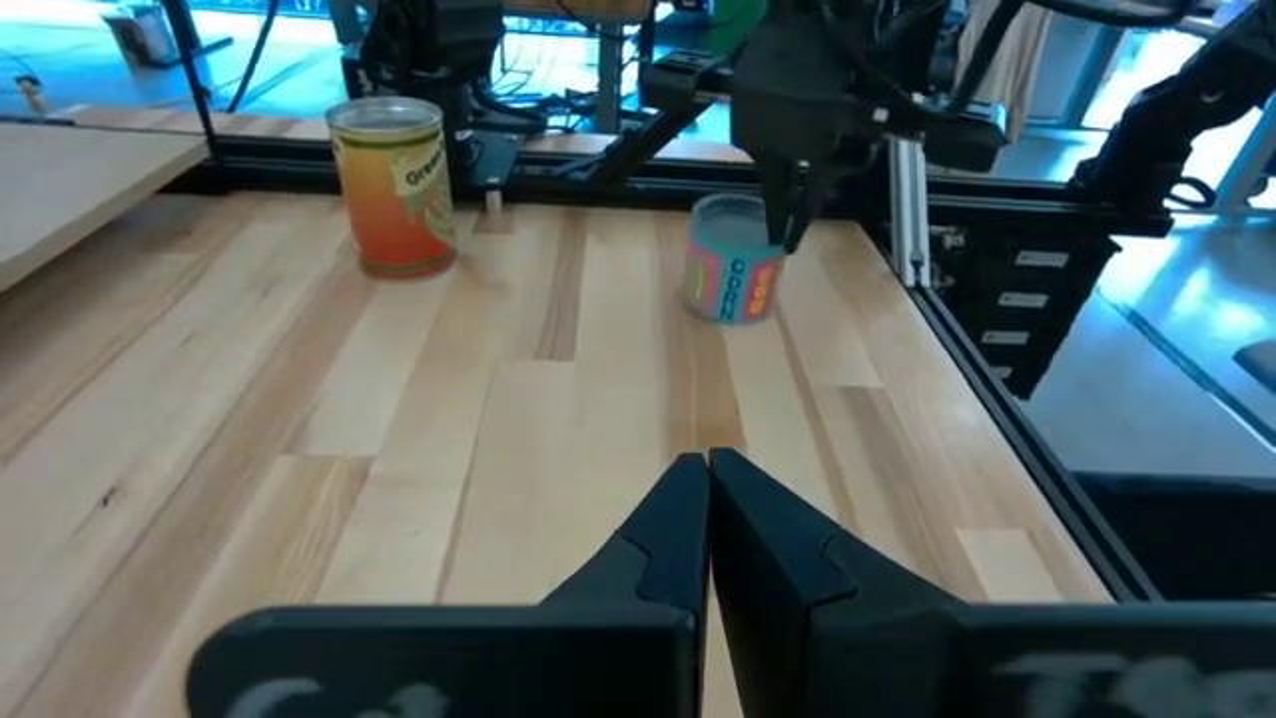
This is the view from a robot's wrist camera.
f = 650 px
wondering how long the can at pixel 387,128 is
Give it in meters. Lengthwise, the can at pixel 387,128 comes in at around 0.112m.
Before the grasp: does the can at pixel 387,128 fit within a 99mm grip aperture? Yep.
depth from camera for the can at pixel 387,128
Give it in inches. The can at pixel 387,128 lies at roughly 14.7in from the camera.
